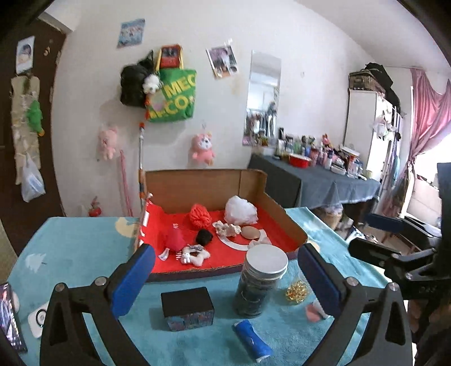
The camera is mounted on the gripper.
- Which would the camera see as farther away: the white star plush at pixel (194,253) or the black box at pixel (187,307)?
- Between the white star plush at pixel (194,253) and the black box at pixel (187,307), the one lying at greater depth is the white star plush.
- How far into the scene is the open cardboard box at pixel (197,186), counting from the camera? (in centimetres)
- Relative to the camera, the open cardboard box at pixel (197,186) sits at a depth of 50.1 cm.
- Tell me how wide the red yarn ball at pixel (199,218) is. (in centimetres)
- The span of the red yarn ball at pixel (199,218) from edge to edge is 6.6 cm.
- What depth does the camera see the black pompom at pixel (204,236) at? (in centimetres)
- The estimated depth of the black pompom at pixel (204,236) from the camera is 38.2 cm.
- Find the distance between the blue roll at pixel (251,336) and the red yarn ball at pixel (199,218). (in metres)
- From the blue roll at pixel (251,336) to the red yarn ball at pixel (199,218) it is 0.306 m.
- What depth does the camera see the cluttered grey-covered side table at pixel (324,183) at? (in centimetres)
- The range from the camera to the cluttered grey-covered side table at pixel (324,183) is 94.3 cm.
